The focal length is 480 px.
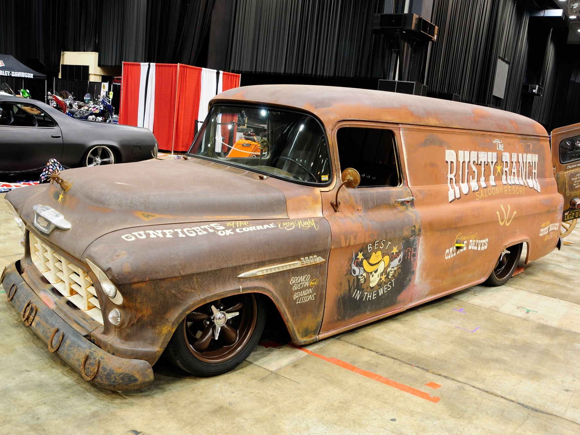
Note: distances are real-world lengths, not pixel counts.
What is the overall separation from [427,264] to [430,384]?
49.2 inches

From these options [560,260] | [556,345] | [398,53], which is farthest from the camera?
[398,53]

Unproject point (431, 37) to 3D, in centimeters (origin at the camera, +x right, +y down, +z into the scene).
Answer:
(380, -482, 1283)

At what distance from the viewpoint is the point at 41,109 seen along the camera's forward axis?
27.2 feet

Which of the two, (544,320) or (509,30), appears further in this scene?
(509,30)

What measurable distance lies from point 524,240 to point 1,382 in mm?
5190

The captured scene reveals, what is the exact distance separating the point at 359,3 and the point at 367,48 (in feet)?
5.09

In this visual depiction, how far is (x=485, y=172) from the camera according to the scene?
495cm

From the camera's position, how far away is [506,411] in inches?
119

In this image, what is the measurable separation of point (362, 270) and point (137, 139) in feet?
22.1

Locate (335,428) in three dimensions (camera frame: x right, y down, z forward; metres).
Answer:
(0.25, 1.17, 2.67)

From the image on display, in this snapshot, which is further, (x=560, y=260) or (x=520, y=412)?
(x=560, y=260)

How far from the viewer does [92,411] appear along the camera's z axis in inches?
102

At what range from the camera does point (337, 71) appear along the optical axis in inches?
657

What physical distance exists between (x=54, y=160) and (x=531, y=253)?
694cm

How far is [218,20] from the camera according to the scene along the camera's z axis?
18.4 m

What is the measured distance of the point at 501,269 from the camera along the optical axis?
5830mm

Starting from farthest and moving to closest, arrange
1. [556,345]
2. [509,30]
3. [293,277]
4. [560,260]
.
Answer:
[509,30]
[560,260]
[556,345]
[293,277]

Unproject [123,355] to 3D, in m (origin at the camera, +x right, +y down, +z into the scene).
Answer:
(-0.88, 0.73, 2.58)

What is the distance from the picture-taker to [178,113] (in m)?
14.0

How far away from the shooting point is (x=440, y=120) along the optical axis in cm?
442

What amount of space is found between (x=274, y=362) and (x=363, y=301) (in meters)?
0.88

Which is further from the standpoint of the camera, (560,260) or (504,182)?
(560,260)
